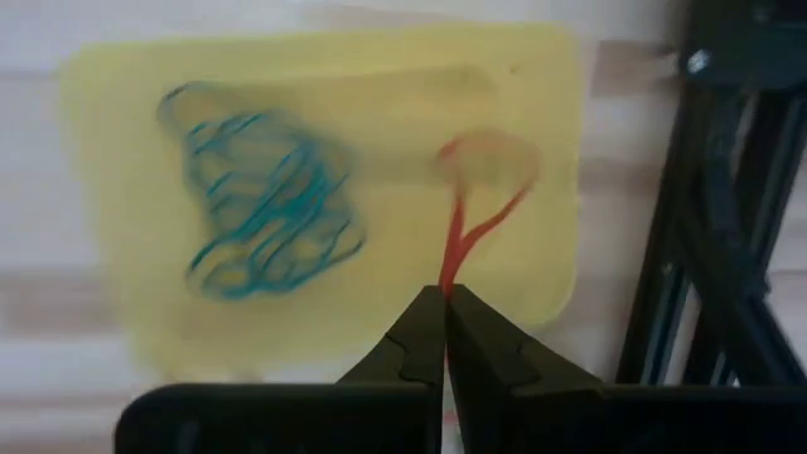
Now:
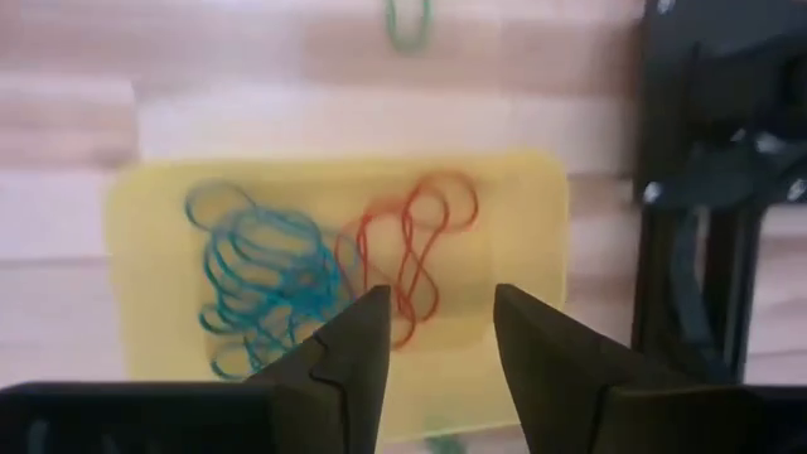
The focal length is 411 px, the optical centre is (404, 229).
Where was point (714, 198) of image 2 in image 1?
[767, 73]
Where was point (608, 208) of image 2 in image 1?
[643, 86]
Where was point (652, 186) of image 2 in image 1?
[699, 54]
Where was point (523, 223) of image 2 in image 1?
[548, 93]
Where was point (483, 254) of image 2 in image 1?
[501, 122]
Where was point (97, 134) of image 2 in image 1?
out of view
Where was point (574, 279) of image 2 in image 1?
[596, 163]
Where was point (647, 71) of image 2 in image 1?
out of view
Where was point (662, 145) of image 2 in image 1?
[719, 5]
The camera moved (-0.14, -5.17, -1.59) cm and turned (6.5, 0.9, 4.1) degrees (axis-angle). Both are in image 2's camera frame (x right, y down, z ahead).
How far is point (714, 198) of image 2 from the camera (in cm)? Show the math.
In image 1: (767, 73)
Lens distortion: small
Without the rotation = (767, 73) rotated by (-6.5, -0.9, -4.1) degrees = (732, 102)
Shift in y = 102 − 198 = -96 px
Pixels from centre = 102 − 229 = -127 px
Depth = (focal length × move down − pixels from centre × move ahead) / shift = (411 × (-5.17) − (-127) × (-1.59)) / (-96) = (-2124.87 − 201.93) / (-96) = -2326.8 / (-96) = 24.2 cm
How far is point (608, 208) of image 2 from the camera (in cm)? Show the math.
In image 1: (643, 86)
Lens distortion: small
Without the rotation = (643, 86) rotated by (-6.5, -0.9, -4.1) degrees = (618, 122)
Shift in y = 122 − 208 = -86 px
Pixels from centre = 122 − 229 = -107 px
Depth = (focal length × move down − pixels from centre × move ahead) / shift = (411 × (-5.17) − (-107) × (-1.59)) / (-86) = (-2124.87 − 170.13) / (-86) = -2295 / (-86) = 26.7 cm
